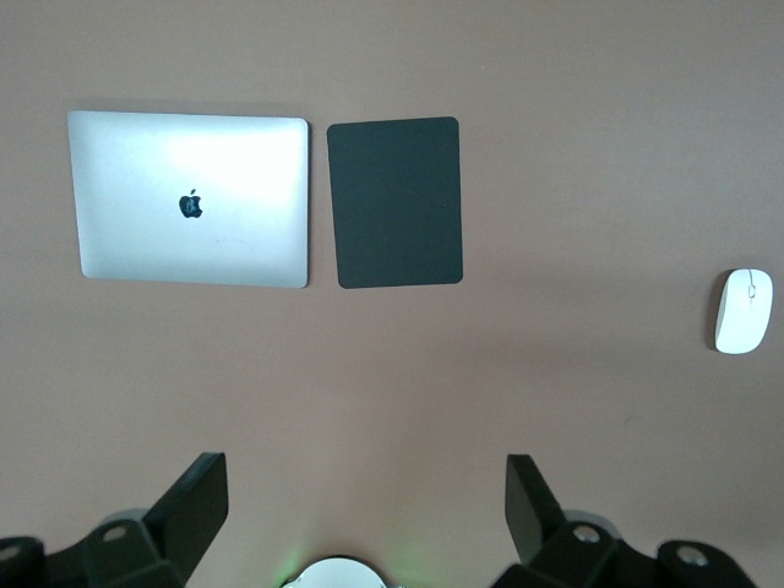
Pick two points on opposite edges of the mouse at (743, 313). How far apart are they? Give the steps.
True size ≈ 11.2 cm
Edge pixels: (735, 354), (752, 270)
Size in the image = √((752 − 735)² + (354 − 270)²) = 86 px
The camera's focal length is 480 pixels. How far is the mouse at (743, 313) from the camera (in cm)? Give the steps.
Depth = focal length × true size ÷ size in the image = 480 × 11.2 ÷ 86 = 62.5 cm
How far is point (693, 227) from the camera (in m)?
0.604
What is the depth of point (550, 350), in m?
0.643
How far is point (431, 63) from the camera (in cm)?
57.1
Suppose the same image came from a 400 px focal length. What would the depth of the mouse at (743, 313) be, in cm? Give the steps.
Depth = focal length × true size ÷ size in the image = 400 × 11.2 ÷ 86 = 52.1 cm
